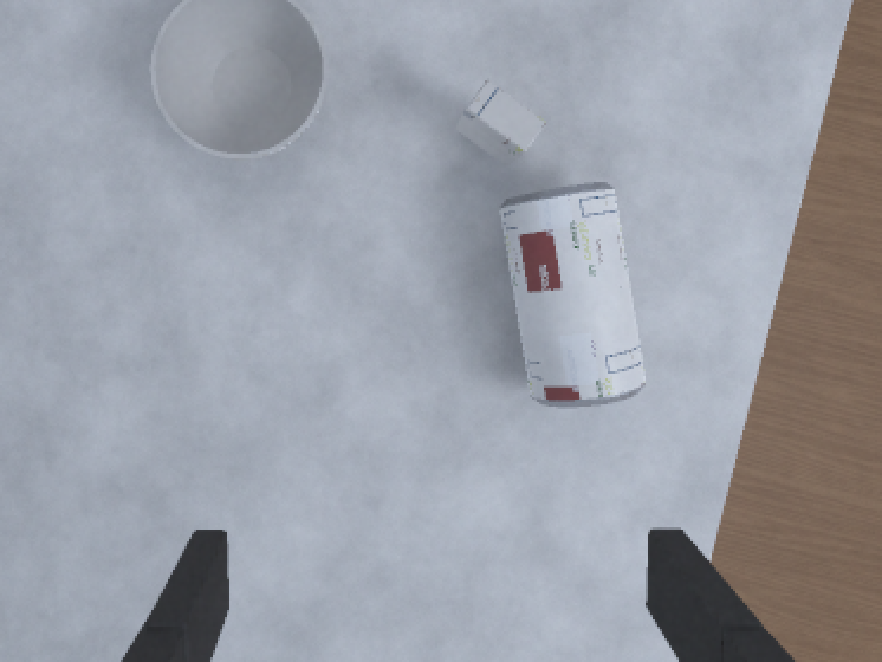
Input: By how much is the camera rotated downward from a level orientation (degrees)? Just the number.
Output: 83
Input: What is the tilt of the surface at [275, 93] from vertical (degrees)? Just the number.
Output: 89
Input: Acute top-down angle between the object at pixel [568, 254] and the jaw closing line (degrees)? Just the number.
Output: 81
